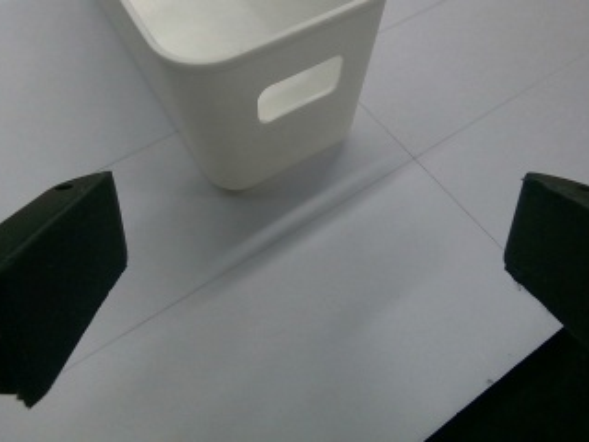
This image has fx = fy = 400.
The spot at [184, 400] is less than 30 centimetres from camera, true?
Yes
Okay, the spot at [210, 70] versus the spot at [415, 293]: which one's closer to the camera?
That would be the spot at [210, 70].
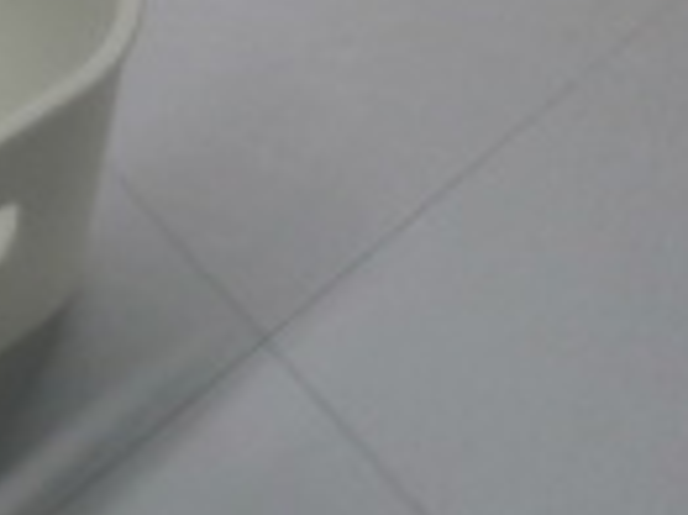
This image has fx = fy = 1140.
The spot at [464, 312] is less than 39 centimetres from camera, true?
Yes
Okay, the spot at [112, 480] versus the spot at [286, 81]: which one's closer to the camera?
That would be the spot at [112, 480].
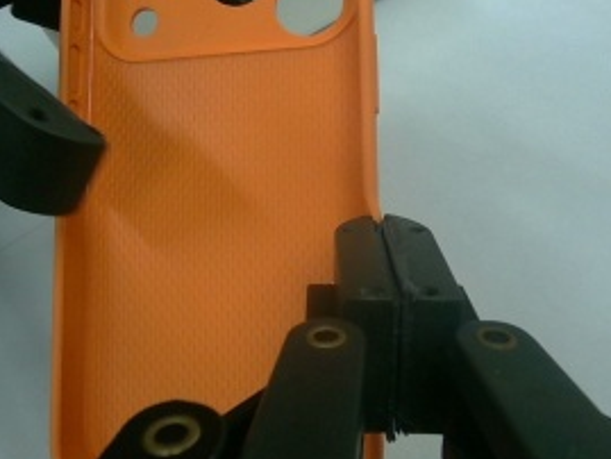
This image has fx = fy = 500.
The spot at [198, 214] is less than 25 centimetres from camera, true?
Yes
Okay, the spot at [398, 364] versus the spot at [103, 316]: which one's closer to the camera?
That would be the spot at [398, 364].
